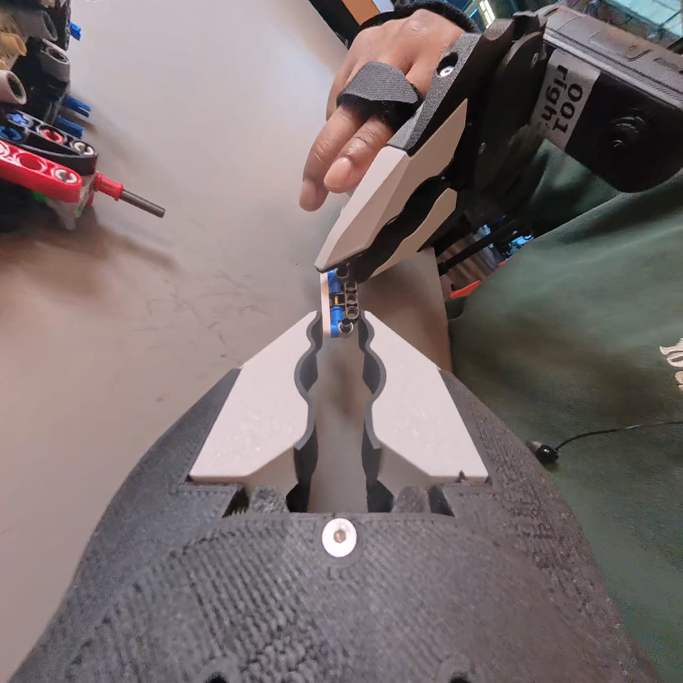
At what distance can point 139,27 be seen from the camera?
0.178 m

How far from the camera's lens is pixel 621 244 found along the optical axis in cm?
24.2

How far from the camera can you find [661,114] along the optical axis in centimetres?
12.0

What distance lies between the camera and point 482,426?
0.076 meters

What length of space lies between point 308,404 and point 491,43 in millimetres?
168

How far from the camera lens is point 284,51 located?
0.311 m

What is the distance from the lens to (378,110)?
0.459 ft

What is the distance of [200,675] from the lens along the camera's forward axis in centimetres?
3.7

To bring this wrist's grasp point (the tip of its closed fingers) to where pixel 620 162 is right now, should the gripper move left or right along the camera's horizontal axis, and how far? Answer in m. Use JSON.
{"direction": "right", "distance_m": 0.138}

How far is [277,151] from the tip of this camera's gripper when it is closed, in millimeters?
166

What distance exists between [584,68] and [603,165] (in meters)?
0.045

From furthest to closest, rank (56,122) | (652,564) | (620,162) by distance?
(652,564) → (620,162) → (56,122)

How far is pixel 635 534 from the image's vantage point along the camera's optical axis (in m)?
0.171

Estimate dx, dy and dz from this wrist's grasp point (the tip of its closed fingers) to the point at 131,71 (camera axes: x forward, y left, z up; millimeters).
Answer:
(9, 119, 138)

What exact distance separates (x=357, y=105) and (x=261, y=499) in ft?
0.580

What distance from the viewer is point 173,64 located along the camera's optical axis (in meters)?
0.187

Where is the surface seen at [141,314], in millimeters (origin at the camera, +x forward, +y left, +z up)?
(118, 83, 11)

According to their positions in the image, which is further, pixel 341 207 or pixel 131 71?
pixel 341 207

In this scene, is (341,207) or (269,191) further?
(341,207)

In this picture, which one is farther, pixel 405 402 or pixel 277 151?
pixel 277 151

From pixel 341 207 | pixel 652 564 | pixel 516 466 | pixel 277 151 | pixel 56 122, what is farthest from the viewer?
pixel 341 207

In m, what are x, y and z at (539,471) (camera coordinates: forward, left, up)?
(0.066, -0.046, -0.030)

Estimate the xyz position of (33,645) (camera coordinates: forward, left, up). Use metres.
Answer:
(0.073, 0.078, -0.077)

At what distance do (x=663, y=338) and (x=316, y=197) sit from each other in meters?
0.247

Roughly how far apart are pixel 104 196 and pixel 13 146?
0.132ft

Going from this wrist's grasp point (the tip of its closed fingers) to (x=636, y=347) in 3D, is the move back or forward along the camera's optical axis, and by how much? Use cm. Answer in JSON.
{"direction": "forward", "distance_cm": 4.7}

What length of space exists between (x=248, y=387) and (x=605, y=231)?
13.17 inches
